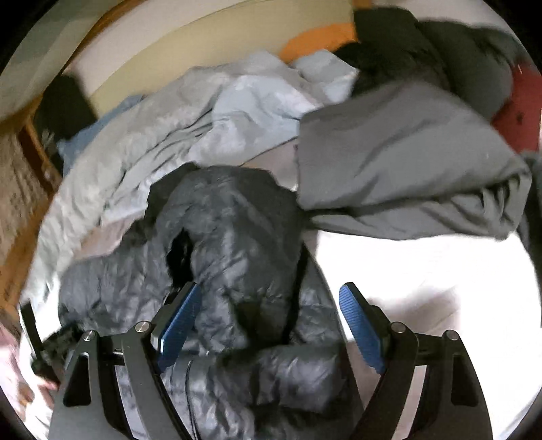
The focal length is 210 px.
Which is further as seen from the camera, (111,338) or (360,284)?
(360,284)

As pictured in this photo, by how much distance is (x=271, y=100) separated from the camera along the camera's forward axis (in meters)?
0.429

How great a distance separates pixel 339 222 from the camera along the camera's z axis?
21.2cm

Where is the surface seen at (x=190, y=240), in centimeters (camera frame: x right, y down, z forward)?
(-8.4, 1.3, 20.8)

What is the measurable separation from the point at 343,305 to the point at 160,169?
54.0 cm

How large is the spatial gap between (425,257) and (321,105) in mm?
391

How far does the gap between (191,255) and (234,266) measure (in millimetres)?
70

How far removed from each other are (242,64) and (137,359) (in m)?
0.792

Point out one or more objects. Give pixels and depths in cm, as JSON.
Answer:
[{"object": "grey garment", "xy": [406, 162], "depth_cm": 15.1}]

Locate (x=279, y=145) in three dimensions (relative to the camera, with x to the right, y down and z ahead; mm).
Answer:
(21, -189, 447)

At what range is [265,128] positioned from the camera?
1.520 ft

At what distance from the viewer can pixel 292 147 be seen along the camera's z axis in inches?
16.52

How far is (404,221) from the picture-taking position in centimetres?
17.9

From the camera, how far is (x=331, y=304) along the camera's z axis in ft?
0.533

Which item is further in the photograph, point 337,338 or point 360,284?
point 360,284

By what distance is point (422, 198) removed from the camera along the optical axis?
6.31 inches

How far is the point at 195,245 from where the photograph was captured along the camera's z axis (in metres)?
0.200

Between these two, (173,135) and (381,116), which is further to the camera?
(173,135)
